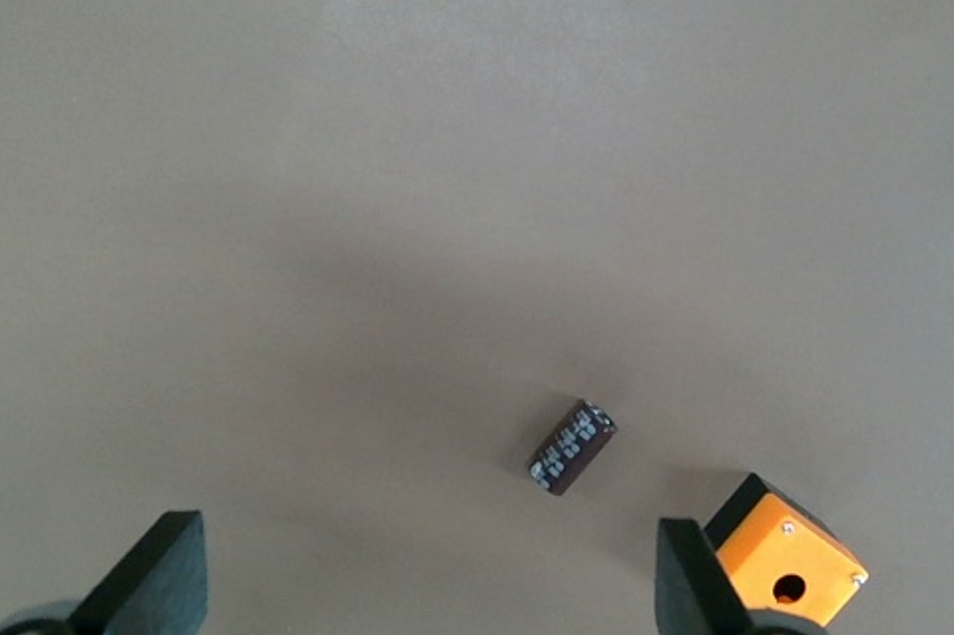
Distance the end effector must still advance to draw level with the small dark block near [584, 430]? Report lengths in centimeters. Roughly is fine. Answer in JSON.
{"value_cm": 34}

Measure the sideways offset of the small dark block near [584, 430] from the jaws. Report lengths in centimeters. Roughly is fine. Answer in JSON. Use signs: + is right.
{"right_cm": 8}

